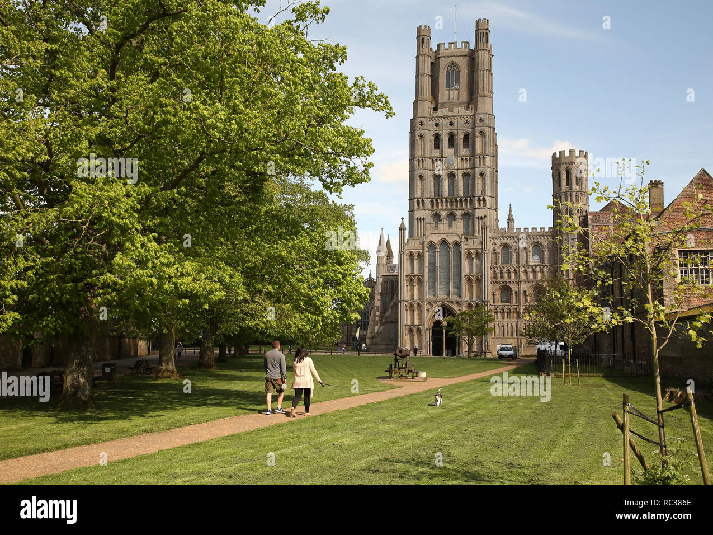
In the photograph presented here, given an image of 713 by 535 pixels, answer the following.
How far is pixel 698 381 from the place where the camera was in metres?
21.1

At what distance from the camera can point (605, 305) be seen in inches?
1558

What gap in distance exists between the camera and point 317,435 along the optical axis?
471 inches

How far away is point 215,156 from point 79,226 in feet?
12.5

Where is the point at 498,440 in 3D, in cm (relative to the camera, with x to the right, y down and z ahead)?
(292, 355, 1145)

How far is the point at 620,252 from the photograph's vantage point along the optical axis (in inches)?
321

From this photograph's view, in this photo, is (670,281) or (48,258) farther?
(670,281)

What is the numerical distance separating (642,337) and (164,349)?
26.2 metres

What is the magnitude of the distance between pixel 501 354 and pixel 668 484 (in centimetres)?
6428

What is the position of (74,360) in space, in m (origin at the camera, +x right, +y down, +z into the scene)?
(-8.38, 2.75, 16.52)

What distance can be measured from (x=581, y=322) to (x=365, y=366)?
2037 centimetres

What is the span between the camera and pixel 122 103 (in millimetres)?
14365

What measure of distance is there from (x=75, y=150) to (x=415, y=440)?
10300 mm

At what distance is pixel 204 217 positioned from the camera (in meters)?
16.6

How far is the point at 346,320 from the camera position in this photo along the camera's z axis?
57.9 feet

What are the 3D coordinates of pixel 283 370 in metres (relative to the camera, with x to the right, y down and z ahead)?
(-2.06, 2.89, 15.60)

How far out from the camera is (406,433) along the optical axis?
12385 mm

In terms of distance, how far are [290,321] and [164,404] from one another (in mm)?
5267

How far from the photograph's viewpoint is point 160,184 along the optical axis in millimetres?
16053

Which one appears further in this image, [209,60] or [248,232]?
[248,232]
